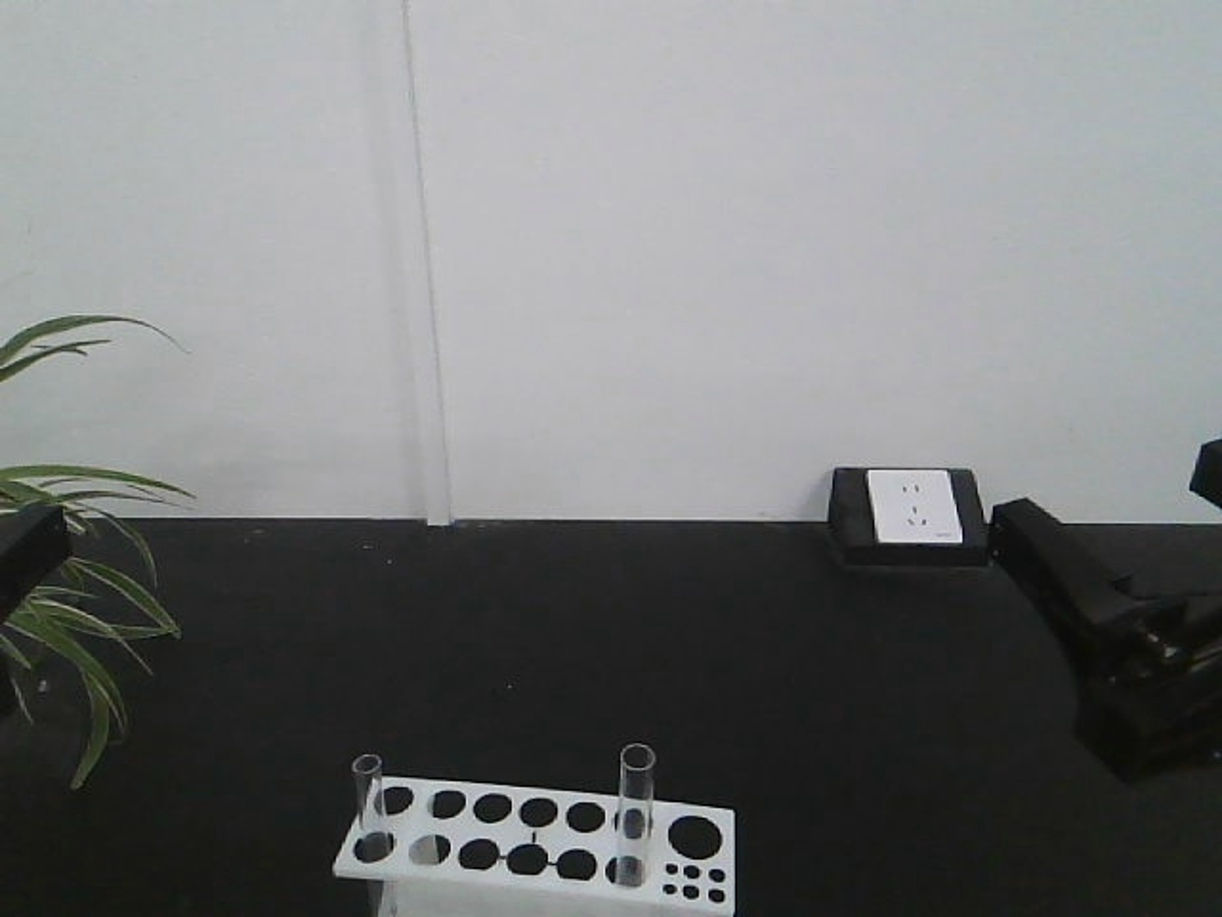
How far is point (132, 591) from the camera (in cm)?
86.0
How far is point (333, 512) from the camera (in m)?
1.055
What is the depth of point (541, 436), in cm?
101.5
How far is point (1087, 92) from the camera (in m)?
0.859
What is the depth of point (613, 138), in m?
0.880
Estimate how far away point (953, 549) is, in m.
0.963
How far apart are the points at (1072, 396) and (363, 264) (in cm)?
74.5
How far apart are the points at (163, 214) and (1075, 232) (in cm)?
89.3
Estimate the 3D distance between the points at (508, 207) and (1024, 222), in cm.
50.0
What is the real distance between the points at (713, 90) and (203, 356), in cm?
58.6
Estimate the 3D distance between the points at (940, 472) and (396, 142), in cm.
65.0
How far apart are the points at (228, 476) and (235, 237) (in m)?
0.272
